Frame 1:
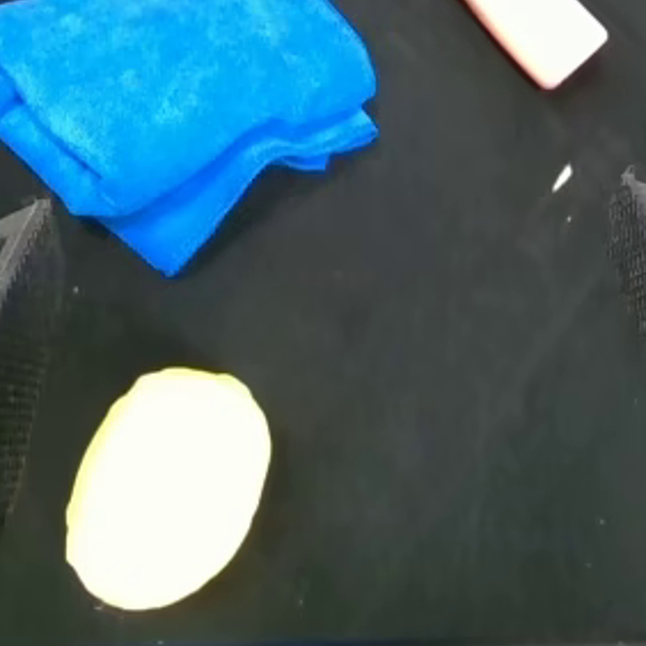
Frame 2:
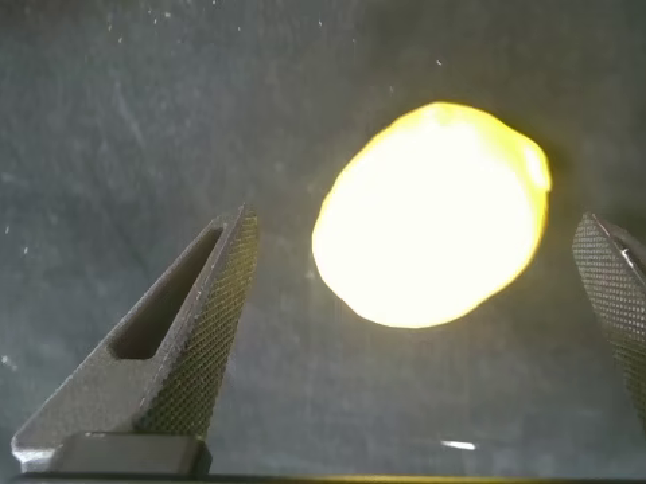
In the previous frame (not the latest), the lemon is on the left.
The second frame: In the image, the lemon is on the right.
